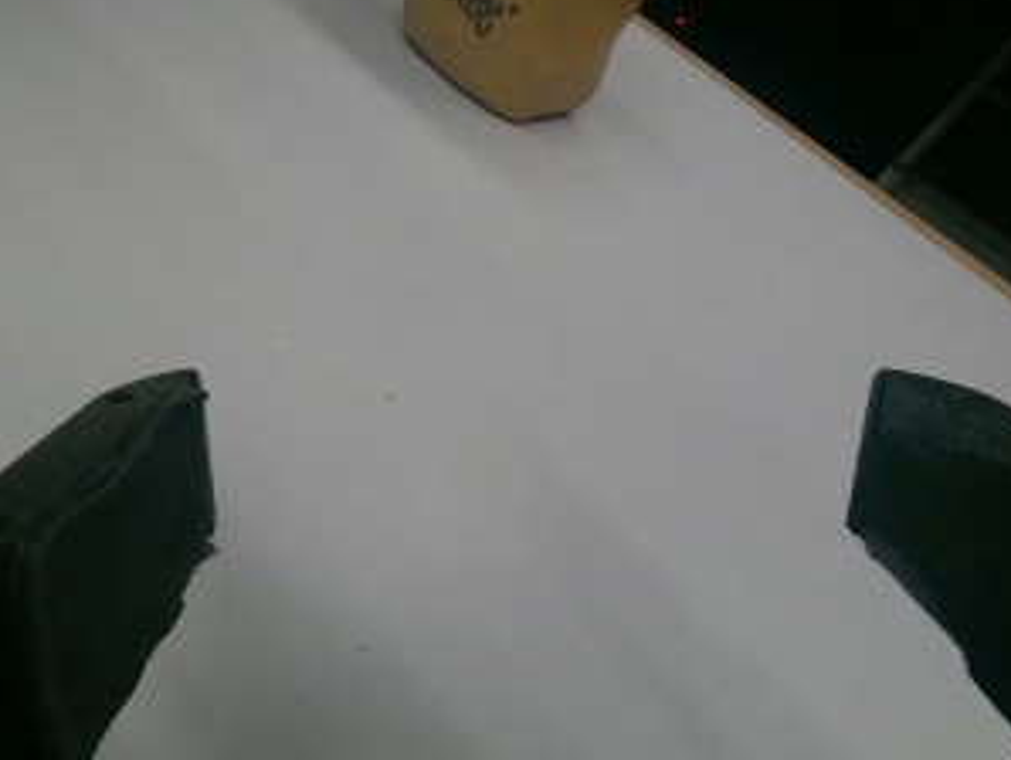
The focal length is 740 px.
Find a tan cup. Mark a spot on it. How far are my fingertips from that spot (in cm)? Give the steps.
Where the fingertips would meet: pixel (528, 395), depth ≈ 11.2 cm
Tan cup: pixel (517, 11), depth ≈ 26.0 cm
Forward = object depth − fingertip depth = 26.0 − 11.2 = 14.8 cm
Right of the fingertips ≈ 0.8 cm
Down from the fingertips ≈ -12.7 cm
Total distance = √(forward² + right² + down²) = √(14.8² + 0.8² + (-12.7)²) = 19.5 cm
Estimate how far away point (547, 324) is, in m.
0.208
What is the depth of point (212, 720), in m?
0.109
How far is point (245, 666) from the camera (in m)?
0.116
